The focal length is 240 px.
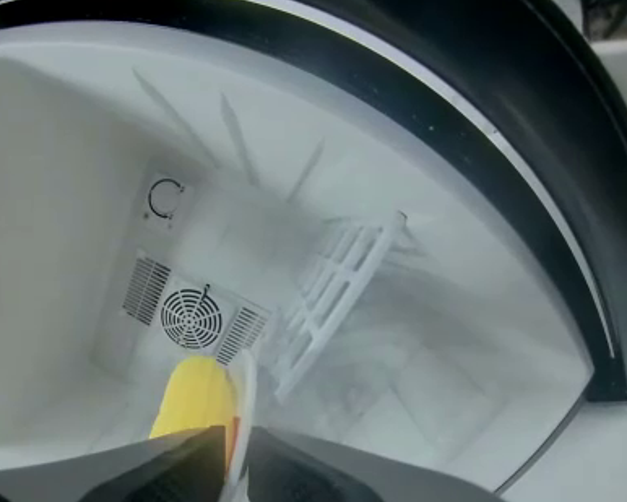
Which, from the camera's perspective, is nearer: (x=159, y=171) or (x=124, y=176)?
(x=124, y=176)

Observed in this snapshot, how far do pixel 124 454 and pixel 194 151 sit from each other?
22.6cm

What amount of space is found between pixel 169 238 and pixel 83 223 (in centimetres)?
10.0

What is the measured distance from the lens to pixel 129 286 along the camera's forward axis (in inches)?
9.98

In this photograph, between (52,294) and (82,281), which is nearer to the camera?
(52,294)

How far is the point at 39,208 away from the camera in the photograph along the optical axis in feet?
0.391

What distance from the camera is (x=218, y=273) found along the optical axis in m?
0.275

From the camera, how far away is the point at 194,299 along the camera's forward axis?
269 mm

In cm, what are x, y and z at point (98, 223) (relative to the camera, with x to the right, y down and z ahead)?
(-22.3, -4.2, 20.0)

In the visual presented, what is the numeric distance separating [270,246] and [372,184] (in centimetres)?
19.0

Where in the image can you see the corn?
[189, 397]

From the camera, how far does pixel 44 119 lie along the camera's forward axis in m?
0.099

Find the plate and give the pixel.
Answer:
[244, 439]

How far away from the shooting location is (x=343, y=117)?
0.077m

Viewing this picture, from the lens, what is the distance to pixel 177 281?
0.266 m

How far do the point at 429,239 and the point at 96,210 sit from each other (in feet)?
0.930

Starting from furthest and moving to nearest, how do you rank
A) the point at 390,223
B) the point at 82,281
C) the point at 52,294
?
the point at 82,281 > the point at 52,294 > the point at 390,223

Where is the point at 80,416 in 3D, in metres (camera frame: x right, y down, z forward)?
(-0.286, 0.204, 0.170)

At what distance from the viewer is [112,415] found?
0.683 ft
